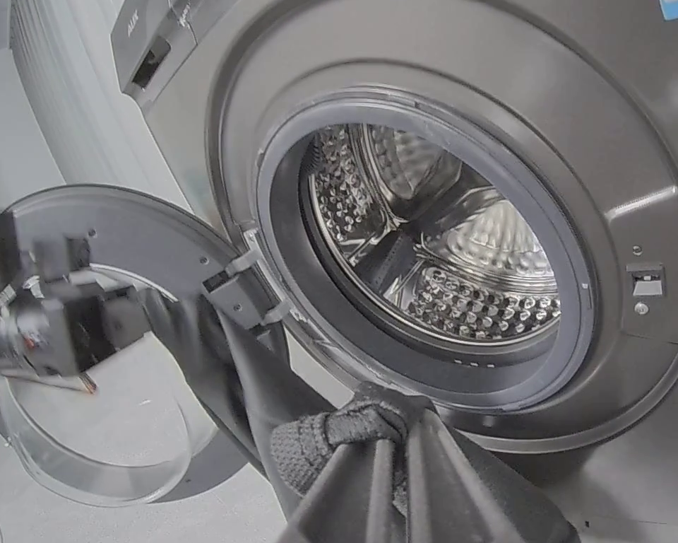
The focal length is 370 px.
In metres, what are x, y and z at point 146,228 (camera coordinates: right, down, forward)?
(-0.213, -0.043, 0.385)

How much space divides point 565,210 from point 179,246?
0.377m

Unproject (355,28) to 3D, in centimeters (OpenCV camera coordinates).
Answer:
(0.7, -14.5, 19.0)

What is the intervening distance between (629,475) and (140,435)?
1.903 ft

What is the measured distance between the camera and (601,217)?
0.550ft

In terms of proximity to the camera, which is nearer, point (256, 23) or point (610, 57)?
point (610, 57)

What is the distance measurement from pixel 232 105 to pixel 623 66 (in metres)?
0.305

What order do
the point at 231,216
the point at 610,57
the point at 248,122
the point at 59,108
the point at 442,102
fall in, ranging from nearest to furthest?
1. the point at 610,57
2. the point at 442,102
3. the point at 248,122
4. the point at 231,216
5. the point at 59,108

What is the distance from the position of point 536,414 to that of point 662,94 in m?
0.284

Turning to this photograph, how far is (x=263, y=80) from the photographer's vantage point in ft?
0.878

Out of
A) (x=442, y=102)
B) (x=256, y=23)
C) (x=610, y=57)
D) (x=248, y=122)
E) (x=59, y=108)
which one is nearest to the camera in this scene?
(x=610, y=57)

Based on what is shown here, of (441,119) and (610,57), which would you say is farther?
(441,119)

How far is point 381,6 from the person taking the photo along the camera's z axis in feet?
0.555

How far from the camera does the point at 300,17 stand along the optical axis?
0.677 feet

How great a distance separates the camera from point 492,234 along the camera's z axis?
1.793ft

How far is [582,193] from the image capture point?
16.8cm

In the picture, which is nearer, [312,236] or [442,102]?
[442,102]

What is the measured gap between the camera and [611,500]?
30.2 centimetres

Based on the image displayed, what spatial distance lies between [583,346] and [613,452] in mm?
138

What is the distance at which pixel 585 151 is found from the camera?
5.97 inches

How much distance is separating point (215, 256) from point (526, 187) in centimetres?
33.8

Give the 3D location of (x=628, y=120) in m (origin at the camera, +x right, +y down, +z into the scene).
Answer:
(0.132, -0.066, 0.125)

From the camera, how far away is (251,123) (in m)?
0.311
